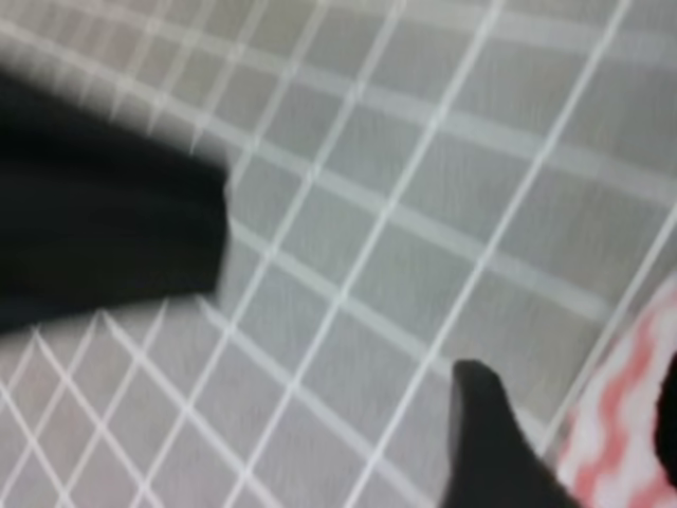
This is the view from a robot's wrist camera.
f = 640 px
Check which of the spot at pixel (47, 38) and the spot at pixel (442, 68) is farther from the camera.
the spot at pixel (47, 38)
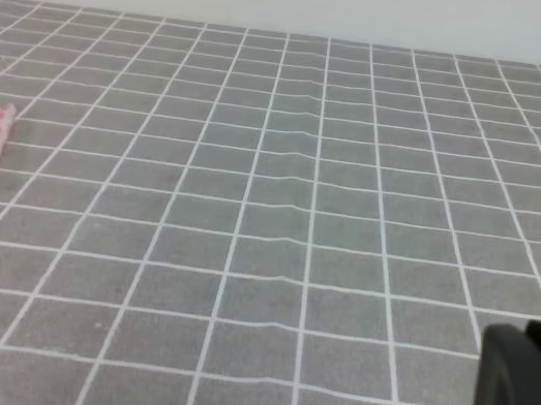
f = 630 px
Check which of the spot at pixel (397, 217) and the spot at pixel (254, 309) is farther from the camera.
the spot at pixel (397, 217)
